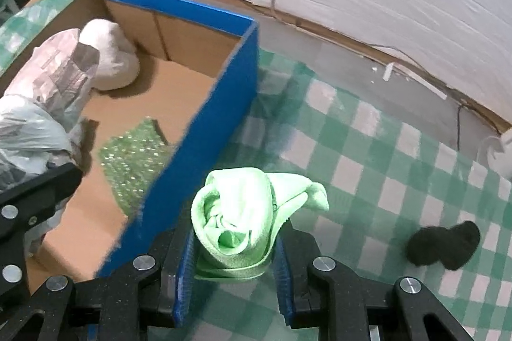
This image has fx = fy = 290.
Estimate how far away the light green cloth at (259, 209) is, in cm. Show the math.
Actual span ≈ 3.7 cm
Endpoints: (255, 167), (265, 267)
Apparent span = √((265 − 255)² + (267 − 167)²) = 100 px
Depth = focal length × actual span / apparent span = 290 × 3.7 / 100 = 10.7 cm
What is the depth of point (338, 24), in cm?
82.3
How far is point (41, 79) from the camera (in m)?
0.12
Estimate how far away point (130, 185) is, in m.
0.28
